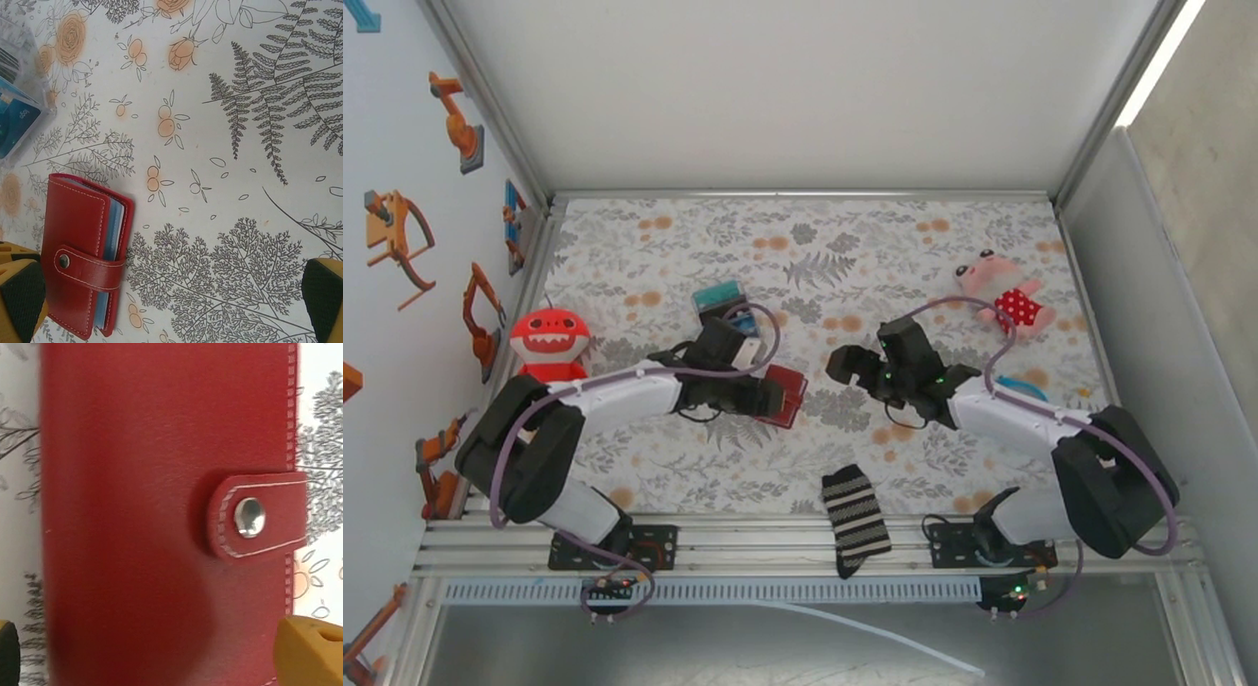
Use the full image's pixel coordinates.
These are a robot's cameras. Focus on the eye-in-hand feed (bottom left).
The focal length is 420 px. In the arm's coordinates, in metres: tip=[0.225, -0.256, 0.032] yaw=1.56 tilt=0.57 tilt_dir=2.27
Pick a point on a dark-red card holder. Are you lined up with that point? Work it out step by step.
Dark-red card holder: pixel (163, 505)
Spot straight below the gripper: (139, 633)
Error right in the image ≈ 0.007 m
Error up in the image ≈ 0.030 m
Image right, in the arm's axes = (cos(yaw), sin(yaw)) = (cos(1.56), sin(1.56)) = (0.011, 1.000)
Image up, in the arm's axes = (-sin(yaw), cos(yaw)) = (-1.000, 0.011)
Move = error right × image right + error up × image up = 0.007 × (0.011, 1.000) + 0.030 × (-1.000, 0.011) = (-0.030, 0.007) m
Target = tip + move = (0.225, -0.256) + (-0.030, 0.007) = (0.195, -0.249) m
Length of the move = √((-0.030)² + 0.007²) = 0.031 m
Lined up (within 0.02 m)? 0.031 ≥ 0.02, so no
